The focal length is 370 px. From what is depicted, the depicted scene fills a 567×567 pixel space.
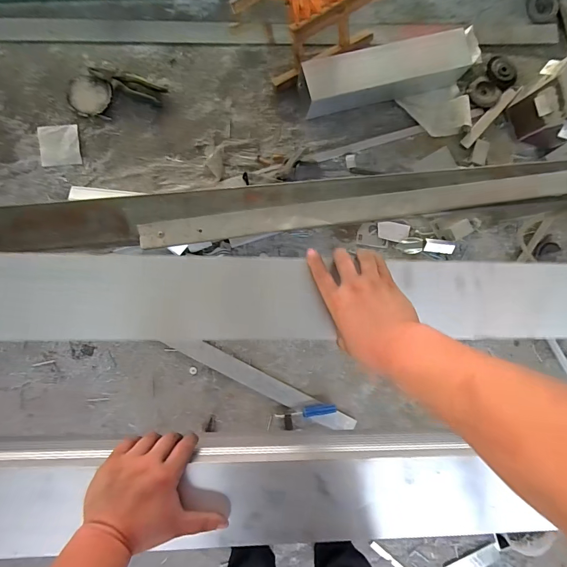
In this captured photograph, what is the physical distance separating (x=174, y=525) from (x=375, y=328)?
309 mm

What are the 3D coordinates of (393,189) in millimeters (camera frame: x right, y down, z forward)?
(199, -171, 665)

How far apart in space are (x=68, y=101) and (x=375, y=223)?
2.917ft

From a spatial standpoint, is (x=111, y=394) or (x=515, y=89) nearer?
(x=111, y=394)

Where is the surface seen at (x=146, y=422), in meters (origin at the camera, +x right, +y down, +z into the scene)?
(-0.357, 0.361, 0.955)

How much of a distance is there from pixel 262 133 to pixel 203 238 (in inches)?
20.94

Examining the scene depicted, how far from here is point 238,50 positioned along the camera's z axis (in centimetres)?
101.3

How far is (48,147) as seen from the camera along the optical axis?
0.970 metres

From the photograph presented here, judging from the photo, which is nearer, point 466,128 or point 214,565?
point 214,565

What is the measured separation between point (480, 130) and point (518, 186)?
49.6 centimetres

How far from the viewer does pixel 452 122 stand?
1.043 metres

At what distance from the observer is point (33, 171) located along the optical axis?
0.960m

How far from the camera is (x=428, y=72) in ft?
3.294

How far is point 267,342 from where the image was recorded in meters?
0.994

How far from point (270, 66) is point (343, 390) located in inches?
36.09

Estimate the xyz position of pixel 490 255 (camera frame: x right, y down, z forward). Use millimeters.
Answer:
(599, -81, 1062)

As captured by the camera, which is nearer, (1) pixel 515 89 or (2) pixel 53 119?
(2) pixel 53 119

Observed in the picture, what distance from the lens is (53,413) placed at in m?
0.926

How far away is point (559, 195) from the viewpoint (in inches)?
26.55

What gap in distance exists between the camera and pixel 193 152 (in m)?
0.994

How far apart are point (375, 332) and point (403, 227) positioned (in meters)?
0.740
